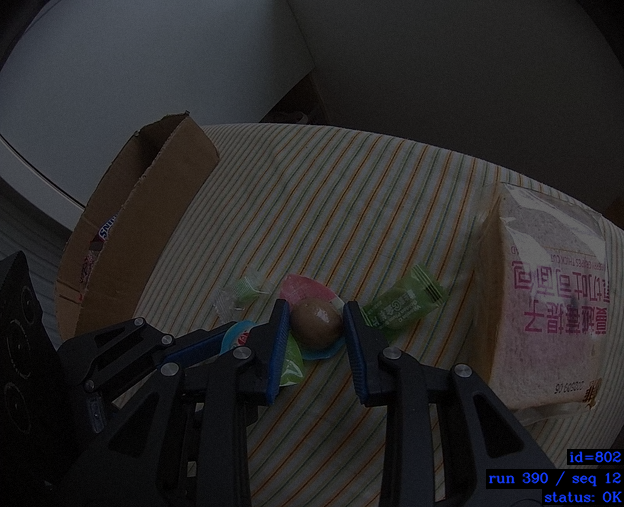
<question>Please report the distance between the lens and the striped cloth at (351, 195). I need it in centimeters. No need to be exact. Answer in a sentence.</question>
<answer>The distance between the lens and the striped cloth at (351, 195) is 15 cm.</answer>
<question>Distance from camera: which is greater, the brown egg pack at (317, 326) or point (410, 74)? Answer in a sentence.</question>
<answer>Between the brown egg pack at (317, 326) and point (410, 74), the one lying at greater depth is point (410, 74).</answer>
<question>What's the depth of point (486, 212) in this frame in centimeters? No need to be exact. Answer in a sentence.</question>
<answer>Judging by eye, point (486, 212) is 12 cm from the camera.</answer>
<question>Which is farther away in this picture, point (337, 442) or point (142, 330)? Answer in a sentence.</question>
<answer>Measured from the camera, the farther of point (337, 442) and point (142, 330) is point (142, 330).</answer>
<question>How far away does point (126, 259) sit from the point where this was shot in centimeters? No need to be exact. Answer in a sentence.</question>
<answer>The camera is separated from point (126, 259) by 16 cm.</answer>
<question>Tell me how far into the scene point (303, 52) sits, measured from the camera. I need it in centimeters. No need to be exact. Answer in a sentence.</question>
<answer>The camera sees point (303, 52) at a depth of 48 cm.</answer>
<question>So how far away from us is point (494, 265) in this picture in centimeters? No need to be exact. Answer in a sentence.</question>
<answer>Judging by eye, point (494, 265) is 8 cm from the camera.</answer>
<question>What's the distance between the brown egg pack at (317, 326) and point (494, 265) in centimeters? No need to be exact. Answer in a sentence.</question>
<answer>Taking depth into account, the brown egg pack at (317, 326) and point (494, 265) are 9 cm apart.</answer>
